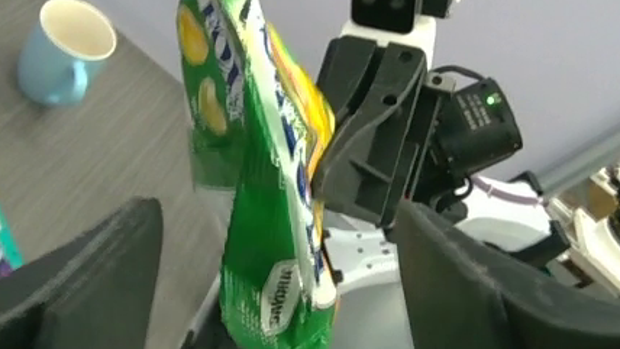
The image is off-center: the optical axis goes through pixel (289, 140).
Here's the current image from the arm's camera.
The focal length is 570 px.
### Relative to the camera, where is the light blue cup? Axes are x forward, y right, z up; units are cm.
(61.9, -24.0, 10.1)

